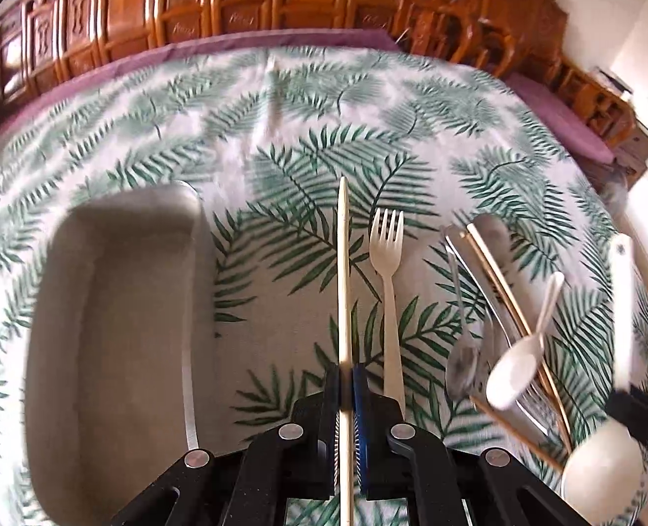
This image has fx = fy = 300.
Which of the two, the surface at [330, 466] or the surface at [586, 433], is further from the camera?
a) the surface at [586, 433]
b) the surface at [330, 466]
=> a)
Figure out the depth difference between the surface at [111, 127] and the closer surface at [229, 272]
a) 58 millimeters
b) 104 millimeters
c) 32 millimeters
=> b)
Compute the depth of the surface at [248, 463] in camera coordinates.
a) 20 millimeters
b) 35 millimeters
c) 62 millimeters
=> c)
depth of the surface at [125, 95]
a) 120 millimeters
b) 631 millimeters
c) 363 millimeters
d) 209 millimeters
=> c)
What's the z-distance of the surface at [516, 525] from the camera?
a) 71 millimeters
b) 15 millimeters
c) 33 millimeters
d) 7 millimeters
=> c)
